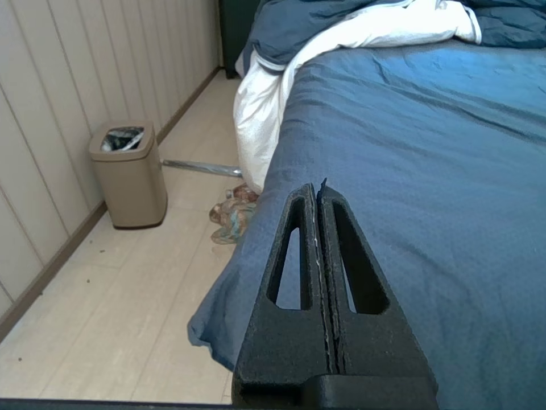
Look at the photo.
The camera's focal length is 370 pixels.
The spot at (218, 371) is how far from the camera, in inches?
About 31.5in.
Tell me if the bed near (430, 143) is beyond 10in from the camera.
Yes.
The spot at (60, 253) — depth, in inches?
The depth is 38.9in.
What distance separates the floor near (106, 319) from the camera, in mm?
About 882mm.
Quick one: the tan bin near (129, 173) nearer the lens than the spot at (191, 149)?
Yes.
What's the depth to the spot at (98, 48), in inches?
Estimated at 42.0in.
